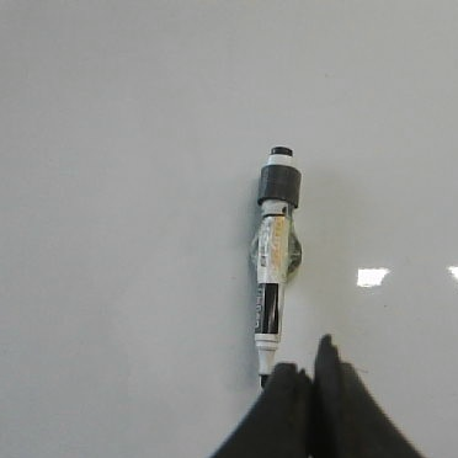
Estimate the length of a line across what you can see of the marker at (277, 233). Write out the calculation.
Actual size ≈ 11.7 cm
Edges: (277, 147), (277, 350)
Size in the image = 350 − 147 = 203 px
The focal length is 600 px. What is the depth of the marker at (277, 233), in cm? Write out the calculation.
Distance from the camera = focal length × actual size ÷ size in the image = 600 × 11.7 ÷ 203 = 34.6 cm
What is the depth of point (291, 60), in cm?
38.0
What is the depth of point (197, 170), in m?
0.372
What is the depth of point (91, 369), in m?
0.359
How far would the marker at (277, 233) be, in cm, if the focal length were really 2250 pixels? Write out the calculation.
Distance from the camera = focal length × actual size ÷ size in the image = 2250 × 11.7 ÷ 203 = 129.7 cm
